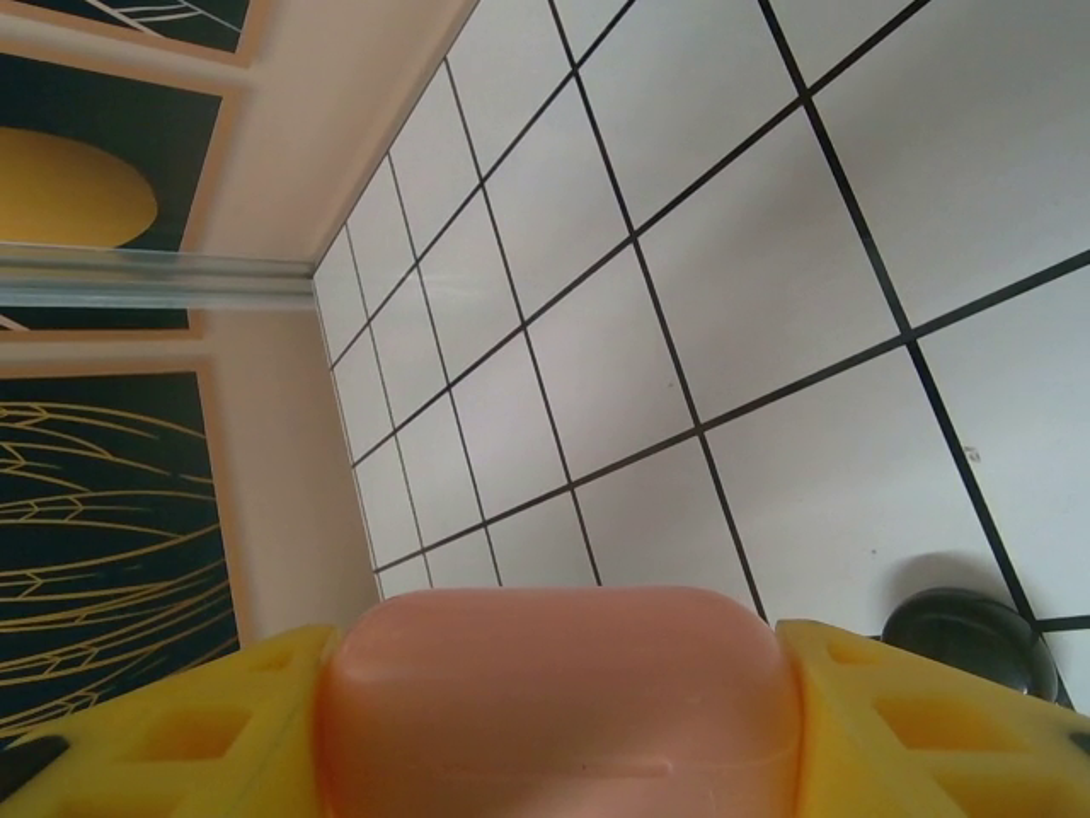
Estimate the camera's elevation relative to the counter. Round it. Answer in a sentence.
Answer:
It's 0.24 m up.
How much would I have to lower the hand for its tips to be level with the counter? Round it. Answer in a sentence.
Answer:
The tips are 0.19 m up.
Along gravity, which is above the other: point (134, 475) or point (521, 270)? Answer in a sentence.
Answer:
It's point (134, 475).
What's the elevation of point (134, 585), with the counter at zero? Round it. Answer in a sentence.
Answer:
It's 0.18 m up.
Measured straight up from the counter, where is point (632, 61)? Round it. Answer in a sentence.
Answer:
It's 0.00 m up.
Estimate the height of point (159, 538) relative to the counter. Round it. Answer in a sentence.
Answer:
It's 0.16 m up.
